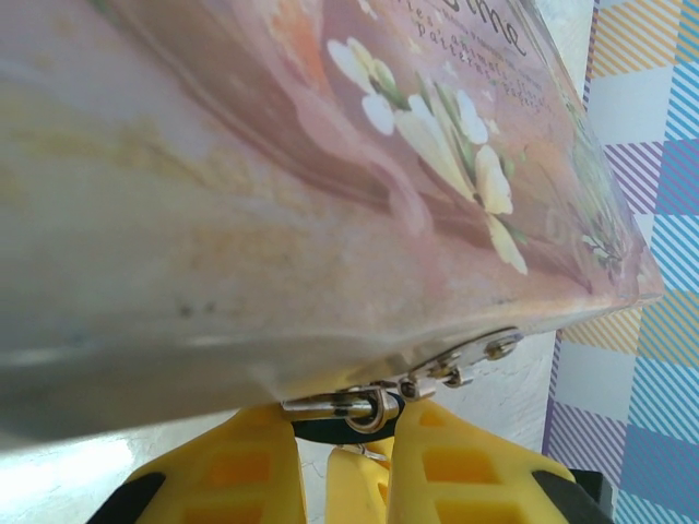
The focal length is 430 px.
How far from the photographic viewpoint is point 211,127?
0.04m

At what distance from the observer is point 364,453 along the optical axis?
0.12m

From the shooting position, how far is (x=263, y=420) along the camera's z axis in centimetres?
7.9

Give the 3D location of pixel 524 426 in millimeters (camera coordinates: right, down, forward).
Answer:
(209, 187, 490)

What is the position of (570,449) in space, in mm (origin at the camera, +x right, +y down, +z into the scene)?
(312, 255, 583)

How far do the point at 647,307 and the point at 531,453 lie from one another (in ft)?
1.87

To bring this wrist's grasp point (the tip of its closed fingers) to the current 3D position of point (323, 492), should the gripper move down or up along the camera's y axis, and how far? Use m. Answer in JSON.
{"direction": "down", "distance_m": 0.105}

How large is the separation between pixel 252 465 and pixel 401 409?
0.100 ft

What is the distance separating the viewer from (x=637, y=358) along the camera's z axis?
0.53 meters

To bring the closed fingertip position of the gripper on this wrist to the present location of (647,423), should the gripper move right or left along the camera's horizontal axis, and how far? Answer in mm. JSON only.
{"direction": "right", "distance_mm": 374}

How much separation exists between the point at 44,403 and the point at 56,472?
0.16 m

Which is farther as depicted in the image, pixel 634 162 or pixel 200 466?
pixel 634 162

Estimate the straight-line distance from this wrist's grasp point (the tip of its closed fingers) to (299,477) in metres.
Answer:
0.03

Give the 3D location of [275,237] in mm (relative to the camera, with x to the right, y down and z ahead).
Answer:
(-7, -3, 44)

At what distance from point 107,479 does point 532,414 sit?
470 mm

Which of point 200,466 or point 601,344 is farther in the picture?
point 601,344

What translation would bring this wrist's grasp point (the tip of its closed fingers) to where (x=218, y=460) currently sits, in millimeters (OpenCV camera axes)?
(-21, -4, -25)

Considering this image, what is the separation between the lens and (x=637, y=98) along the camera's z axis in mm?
528

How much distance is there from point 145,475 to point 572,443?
0.66 metres

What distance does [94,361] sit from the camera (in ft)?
0.12

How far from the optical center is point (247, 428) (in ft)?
0.25

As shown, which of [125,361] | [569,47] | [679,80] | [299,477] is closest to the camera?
[125,361]

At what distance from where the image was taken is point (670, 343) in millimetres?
507

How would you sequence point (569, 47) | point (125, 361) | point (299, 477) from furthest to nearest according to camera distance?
point (569, 47) > point (299, 477) > point (125, 361)

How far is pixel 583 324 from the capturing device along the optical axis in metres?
0.57

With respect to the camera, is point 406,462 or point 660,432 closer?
point 406,462

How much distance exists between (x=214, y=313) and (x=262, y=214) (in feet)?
0.04
